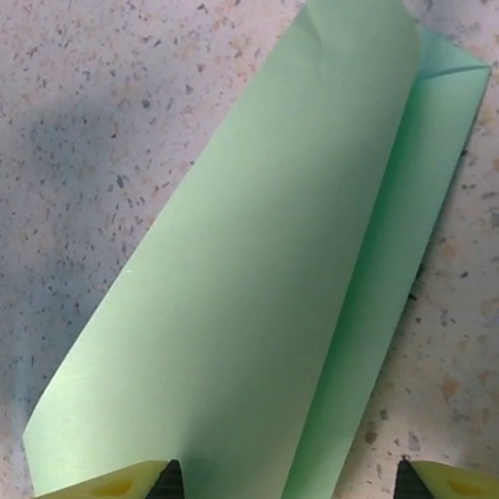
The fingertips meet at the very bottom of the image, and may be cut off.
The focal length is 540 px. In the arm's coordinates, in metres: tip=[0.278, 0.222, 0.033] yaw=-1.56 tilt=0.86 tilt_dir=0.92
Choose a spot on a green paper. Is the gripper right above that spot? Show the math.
Green paper: pixel (251, 297)
Where the gripper would land: (371, 456)
Gap right in the image ~ -0.006 m
Gap up in the image ~ 0.033 m
Image right, in the arm's axes = (cos(yaw), sin(yaw)) = (cos(-1.56), sin(-1.56)) = (0.011, -1.000)
Image up, in the arm's axes = (-sin(yaw), cos(yaw)) = (1.000, 0.011)
Move = gap right * image right + gap up * image up = -0.006 * (0.011, -1.000) + 0.033 * (1.000, 0.011) = (0.033, 0.006) m
Goal = tip + move = (0.278, 0.222) + (0.033, 0.006) = (0.311, 0.228) m
Length of the move = sqrt(0.033**2 + 0.006**2) = 0.034 m
Lined up (within 0.02 m)? 0.034 >= 0.02, so no
